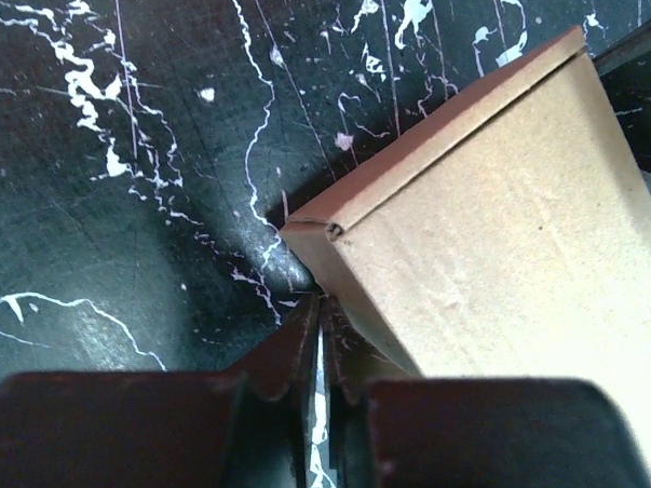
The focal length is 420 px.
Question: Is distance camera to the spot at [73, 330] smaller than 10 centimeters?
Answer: no

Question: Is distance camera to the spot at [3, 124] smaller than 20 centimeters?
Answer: yes

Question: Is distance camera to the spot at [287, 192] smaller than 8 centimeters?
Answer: no

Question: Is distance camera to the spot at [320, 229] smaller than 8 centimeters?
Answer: no

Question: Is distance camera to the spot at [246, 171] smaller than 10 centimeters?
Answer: no

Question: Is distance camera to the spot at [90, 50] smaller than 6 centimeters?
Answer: no

